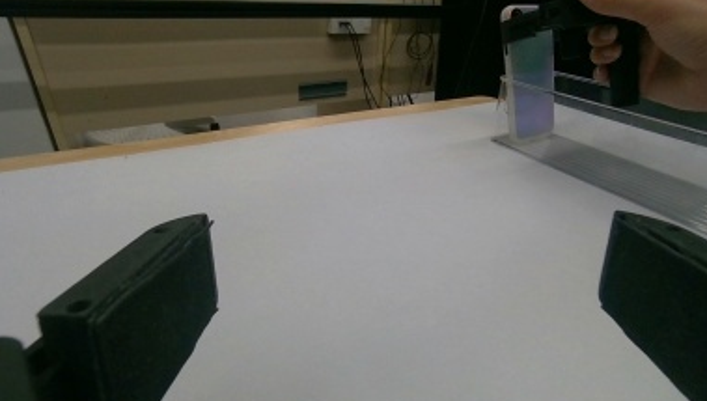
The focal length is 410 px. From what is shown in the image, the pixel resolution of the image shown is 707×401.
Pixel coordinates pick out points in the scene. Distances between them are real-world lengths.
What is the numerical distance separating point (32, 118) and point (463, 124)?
1258 millimetres

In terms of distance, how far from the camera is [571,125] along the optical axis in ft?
1.324

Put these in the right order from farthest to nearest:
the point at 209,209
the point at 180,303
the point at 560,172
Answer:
the point at 560,172 > the point at 209,209 > the point at 180,303

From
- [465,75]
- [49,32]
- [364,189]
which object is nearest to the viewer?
[364,189]

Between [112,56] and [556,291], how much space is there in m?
1.397

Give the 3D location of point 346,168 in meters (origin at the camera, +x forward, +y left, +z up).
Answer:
(0.388, 0.007, 0.030)

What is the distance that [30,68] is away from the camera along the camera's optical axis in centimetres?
114.2

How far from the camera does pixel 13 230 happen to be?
0.910ft

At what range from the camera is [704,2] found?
0.288 m

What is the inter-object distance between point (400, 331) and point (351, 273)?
5.3 centimetres

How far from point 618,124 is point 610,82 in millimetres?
41

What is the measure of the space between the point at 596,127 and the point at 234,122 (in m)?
1.826

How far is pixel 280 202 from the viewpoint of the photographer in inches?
12.81

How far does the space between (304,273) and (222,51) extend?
1.329 m

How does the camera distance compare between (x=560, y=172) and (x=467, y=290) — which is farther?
(x=560, y=172)

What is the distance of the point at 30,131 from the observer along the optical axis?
1.193 metres

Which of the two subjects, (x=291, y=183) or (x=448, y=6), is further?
(x=448, y=6)

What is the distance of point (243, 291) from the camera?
23.2 cm

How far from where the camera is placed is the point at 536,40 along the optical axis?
0.439m

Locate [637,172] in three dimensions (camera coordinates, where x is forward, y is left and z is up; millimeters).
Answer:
(398, -286, 28)

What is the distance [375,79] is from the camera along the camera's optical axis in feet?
5.657

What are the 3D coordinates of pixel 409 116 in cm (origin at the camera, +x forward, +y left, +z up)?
(54.7, -7.6, 11.3)
